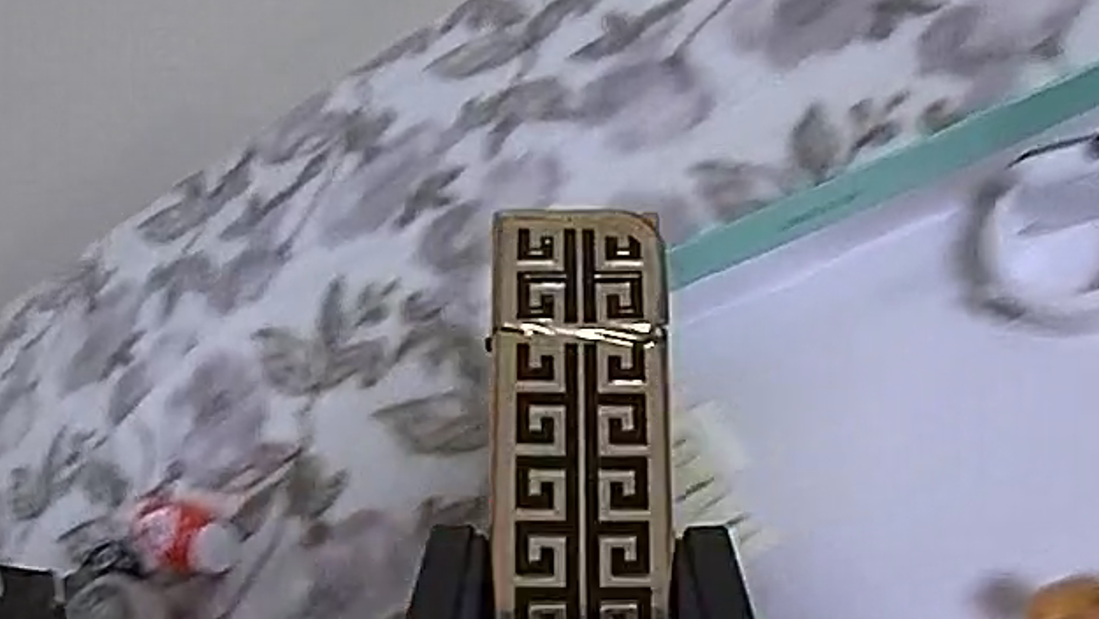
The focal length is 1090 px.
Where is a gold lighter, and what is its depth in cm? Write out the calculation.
Position in the image: (579, 512)
Endpoints: (493, 558), (670, 558)
Span in pixels = 670 - 493 = 177 px
Actual span ≈ 1.9 cm
Depth = focal length × actual span / span in pixels = 1090 × 1.9 / 177 = 11.7 cm
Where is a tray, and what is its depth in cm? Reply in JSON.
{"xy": [931, 458], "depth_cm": 27.8}
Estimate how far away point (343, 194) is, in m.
0.504
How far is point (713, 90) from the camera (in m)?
0.407
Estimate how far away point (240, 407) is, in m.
0.462
